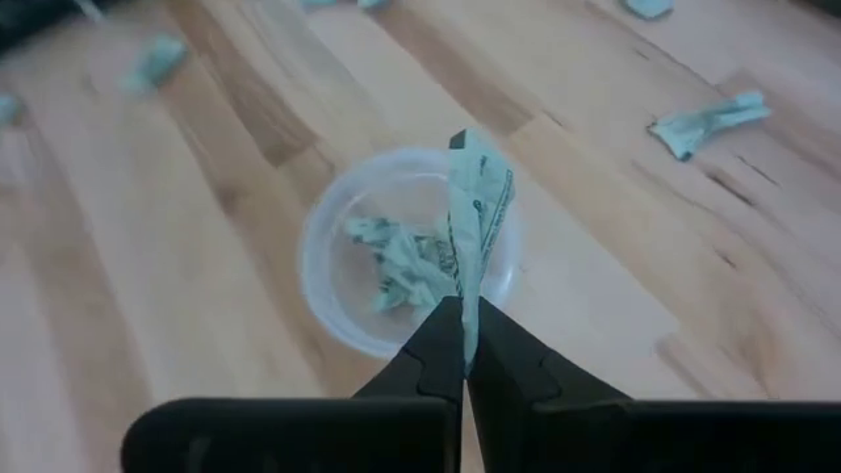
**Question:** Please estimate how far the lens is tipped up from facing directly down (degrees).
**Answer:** 24

